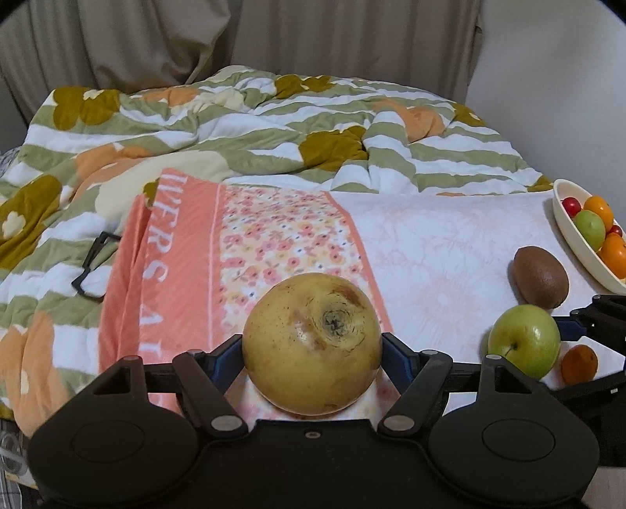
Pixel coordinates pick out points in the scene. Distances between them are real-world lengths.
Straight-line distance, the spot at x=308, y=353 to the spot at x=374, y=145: 57.6 centimeters.
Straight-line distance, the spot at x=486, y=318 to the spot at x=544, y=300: 5.5 centimeters.
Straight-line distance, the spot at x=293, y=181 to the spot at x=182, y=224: 36.8 centimeters.
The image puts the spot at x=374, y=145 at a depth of 58.1 centimeters.
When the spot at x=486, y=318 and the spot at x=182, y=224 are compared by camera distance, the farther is the spot at x=182, y=224.
